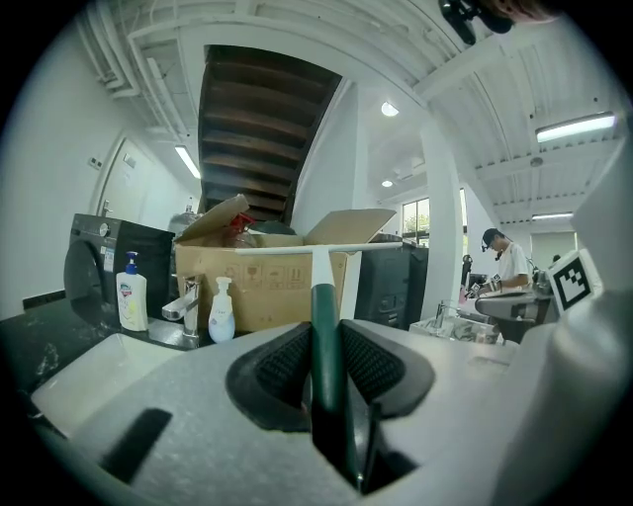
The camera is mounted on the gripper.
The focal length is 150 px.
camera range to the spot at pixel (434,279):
1.042 meters.
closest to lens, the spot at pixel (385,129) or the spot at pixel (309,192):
The spot at pixel (309,192).
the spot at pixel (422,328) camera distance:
0.618 meters.
